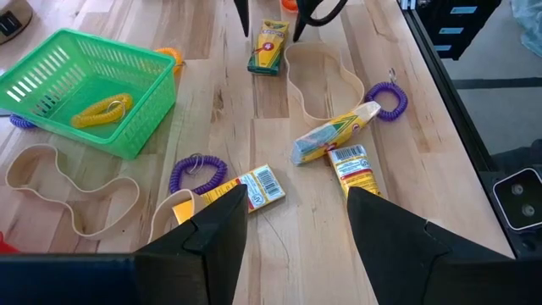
1. From the gripper's fingertips, what is the position of the crumpled crayon pack, in centimeters? Axes: x right, y down, z forward.
4.7, -3.8, 14.9
